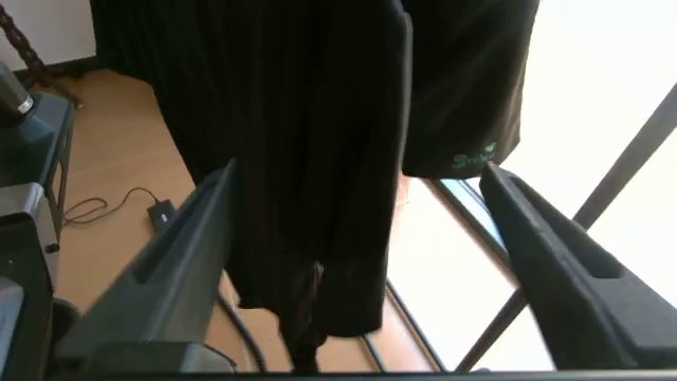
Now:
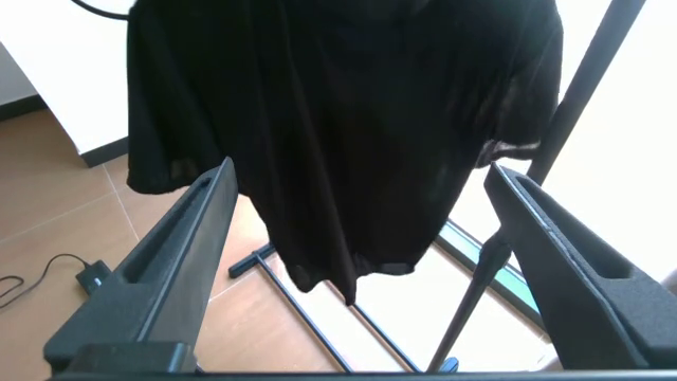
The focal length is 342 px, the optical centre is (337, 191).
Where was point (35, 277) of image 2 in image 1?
[115, 203]
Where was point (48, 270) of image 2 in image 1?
[126, 199]
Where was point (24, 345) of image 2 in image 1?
[99, 258]
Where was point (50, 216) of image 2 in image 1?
[135, 154]
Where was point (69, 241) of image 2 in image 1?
[147, 178]
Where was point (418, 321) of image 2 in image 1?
[455, 323]
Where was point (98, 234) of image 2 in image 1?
[171, 177]
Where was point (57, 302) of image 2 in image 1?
[129, 228]
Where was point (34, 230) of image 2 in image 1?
[121, 163]
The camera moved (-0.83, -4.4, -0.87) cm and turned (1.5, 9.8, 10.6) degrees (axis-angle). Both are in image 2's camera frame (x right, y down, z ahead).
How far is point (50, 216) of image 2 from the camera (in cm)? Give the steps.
In image 1: (135, 154)
Lens distortion: small
Without the rotation = (135, 154) rotated by (-1.5, -9.8, -10.6) degrees = (44, 207)
Shift in y = 207 − 216 = -9 px, too small to triangulate
Depth ≈ 150.9 cm
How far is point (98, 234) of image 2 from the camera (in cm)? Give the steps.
In image 1: (171, 177)
Lens distortion: small
Without the rotation = (171, 177) rotated by (-1.5, -9.8, -10.6) degrees = (93, 225)
Shift in y = 225 − 234 = -9 px, too small to triangulate
Depth ≈ 143.7 cm
